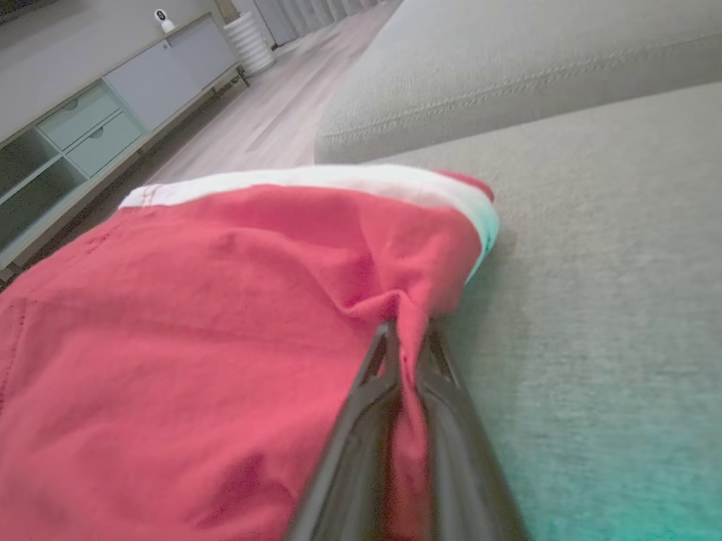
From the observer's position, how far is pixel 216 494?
0.254 feet

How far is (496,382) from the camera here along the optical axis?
96 mm

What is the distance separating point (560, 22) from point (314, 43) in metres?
3.188

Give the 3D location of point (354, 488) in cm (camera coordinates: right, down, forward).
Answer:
(-0.1, 3.6, 5.8)

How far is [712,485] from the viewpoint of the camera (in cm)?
6.0

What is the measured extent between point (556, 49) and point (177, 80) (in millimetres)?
2629

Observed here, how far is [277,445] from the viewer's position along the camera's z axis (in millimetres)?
80

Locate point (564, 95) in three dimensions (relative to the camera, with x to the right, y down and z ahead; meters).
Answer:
(0.183, -0.158, 0.325)

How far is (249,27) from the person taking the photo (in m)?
3.015

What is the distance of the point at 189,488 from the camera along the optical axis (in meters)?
0.080

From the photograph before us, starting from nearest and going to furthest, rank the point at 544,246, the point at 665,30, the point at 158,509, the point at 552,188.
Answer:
the point at 158,509 → the point at 544,246 → the point at 552,188 → the point at 665,30

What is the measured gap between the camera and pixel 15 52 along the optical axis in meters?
1.970

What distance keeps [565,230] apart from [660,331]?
0.166 ft

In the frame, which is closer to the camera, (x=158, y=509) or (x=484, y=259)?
(x=158, y=509)

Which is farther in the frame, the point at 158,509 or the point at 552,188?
the point at 552,188

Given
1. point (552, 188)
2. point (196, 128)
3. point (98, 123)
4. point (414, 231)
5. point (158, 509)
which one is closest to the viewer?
point (158, 509)

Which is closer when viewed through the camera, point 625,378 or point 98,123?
point 625,378

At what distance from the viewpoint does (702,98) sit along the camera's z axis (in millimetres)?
153

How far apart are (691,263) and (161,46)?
9.463 ft

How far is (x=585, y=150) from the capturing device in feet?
0.521

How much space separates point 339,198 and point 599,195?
0.319 feet

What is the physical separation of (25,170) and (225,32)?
5.403 feet

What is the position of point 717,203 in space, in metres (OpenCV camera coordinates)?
(0.113, -0.022, 0.105)
